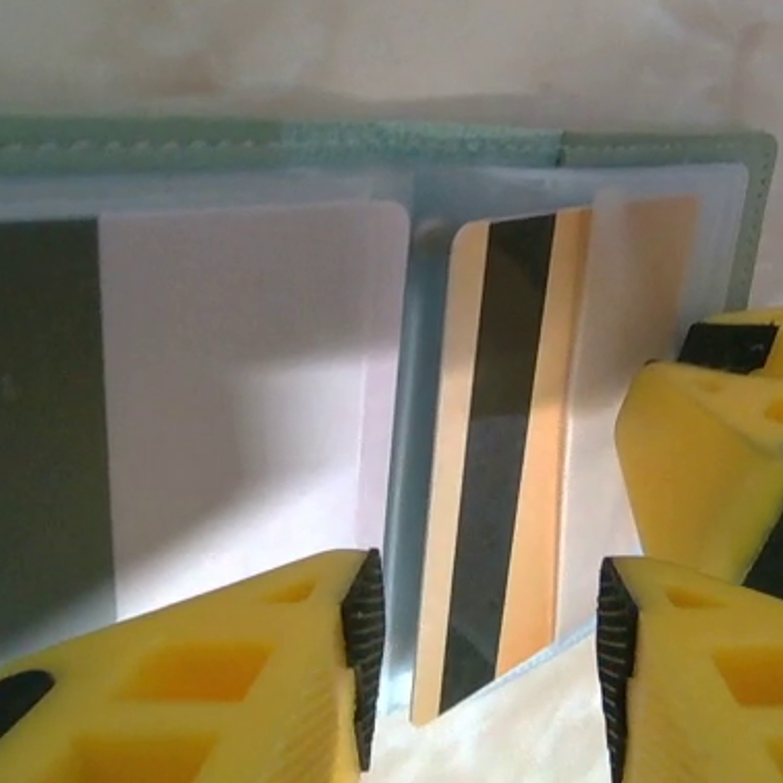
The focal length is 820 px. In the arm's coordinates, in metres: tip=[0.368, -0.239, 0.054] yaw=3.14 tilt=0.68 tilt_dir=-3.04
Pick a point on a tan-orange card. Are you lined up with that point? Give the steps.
Tan-orange card: at (541, 475)
Where the gripper would land, going straight down: (368, 481)
Error right in the picture ≈ 0.031 m
Error up in the picture ≈ -0.012 m
Picture right, in the arm's axes = (cos(yaw), sin(yaw)) = (cos(3.14), sin(3.14)) = (-1.000, 0.002)
Picture up, in the arm's axes = (-sin(yaw), cos(yaw)) = (-0.002, -1.000)
Move = error right · picture right + error up · picture up = 0.031 · (-1.000, 0.002) + (-0.012) · (-0.002, -1.000) = (-0.031, 0.012) m
Goal = tip + move = (0.368, -0.239) + (-0.031, 0.012) = (0.337, -0.227) m
Distance to move = √((-0.031)² + 0.012²) = 0.033 m
Lined up (within 0.02 m)? 0.033 ≥ 0.02, so no
